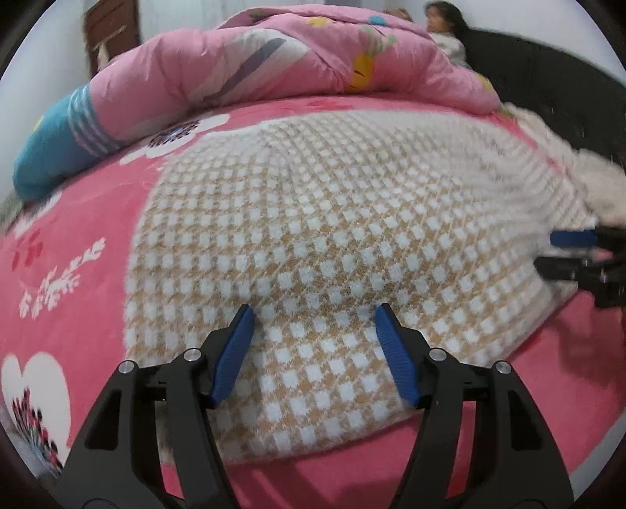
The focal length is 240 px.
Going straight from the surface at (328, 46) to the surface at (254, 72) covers 19.1 cm.
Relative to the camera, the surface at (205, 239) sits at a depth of 12.5 cm.
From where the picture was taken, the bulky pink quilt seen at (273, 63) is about 42.5 cm away.
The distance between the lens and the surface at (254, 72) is 43.4 cm.
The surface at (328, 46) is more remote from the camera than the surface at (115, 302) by 29.6 cm.
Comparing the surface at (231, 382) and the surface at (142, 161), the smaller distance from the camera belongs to the surface at (231, 382).
